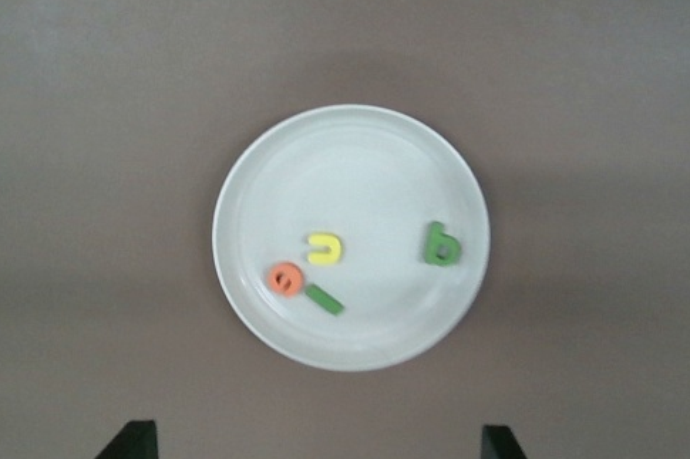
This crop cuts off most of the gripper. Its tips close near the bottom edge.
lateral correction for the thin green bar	Left 1.5 centimetres.
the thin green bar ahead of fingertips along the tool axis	26.1 centimetres.
